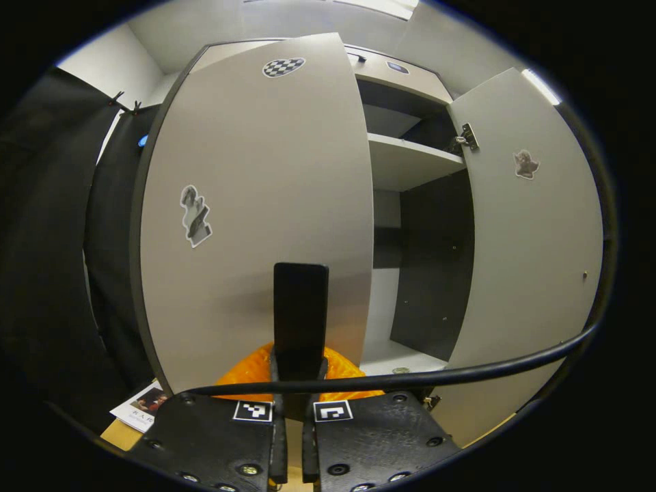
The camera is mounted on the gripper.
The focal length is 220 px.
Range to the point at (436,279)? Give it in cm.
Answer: 40.6 centimeters
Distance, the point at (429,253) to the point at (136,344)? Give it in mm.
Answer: 1015 millimeters
